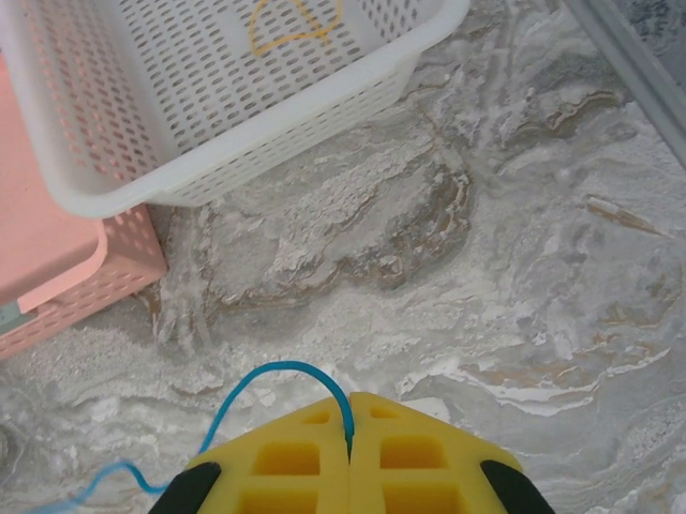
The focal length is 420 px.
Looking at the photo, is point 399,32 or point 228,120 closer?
point 399,32

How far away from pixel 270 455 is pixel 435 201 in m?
0.258

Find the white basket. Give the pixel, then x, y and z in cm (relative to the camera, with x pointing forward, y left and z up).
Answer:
(268, 118), at (22.0, 4.0, 7.3)

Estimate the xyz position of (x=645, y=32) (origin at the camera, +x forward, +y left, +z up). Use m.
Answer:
(0.314, -0.228, 0.171)

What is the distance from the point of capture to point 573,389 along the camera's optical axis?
26.2 centimetres

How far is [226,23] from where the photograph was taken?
367mm

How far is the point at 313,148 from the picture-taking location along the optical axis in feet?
1.086

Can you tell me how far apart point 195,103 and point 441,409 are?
0.309 metres

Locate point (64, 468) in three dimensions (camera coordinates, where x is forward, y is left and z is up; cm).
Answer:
(30.3, 20.4, -15.4)

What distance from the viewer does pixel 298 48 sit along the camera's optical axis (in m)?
0.348

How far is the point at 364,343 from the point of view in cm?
29.0

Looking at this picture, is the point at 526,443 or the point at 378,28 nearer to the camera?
the point at 526,443

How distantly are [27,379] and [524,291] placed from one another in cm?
37.9

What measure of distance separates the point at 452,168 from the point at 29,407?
1.212ft

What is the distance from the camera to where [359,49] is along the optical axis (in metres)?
0.338

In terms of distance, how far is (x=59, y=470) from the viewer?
0.303 meters

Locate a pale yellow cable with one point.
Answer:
[323,33]

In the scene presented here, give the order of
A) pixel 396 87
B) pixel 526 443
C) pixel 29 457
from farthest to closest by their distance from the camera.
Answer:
pixel 29 457, pixel 396 87, pixel 526 443

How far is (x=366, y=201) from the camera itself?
31.3 centimetres
